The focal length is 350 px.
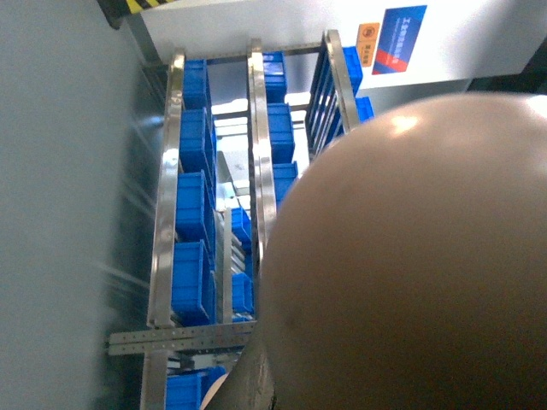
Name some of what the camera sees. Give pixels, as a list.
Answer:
- shelf [163,257]

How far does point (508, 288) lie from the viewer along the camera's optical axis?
5.5 cm

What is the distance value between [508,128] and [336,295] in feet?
0.15

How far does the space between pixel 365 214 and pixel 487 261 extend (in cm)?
2.1

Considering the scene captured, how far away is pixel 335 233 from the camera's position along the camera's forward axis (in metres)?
0.07

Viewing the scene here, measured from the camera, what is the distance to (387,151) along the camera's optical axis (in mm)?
69

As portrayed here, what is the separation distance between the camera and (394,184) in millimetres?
65

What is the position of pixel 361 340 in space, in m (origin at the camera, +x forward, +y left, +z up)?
(0.061, -0.014, -0.022)

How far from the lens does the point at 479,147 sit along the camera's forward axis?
0.207ft

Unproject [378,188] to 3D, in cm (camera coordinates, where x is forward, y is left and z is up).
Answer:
(6.6, -1.8, 0.5)

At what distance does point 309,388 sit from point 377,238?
32 millimetres

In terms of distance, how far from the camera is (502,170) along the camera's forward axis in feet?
0.20

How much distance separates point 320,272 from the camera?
0.07 m

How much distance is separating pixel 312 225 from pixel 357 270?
14 mm

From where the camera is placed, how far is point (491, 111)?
0.07 meters
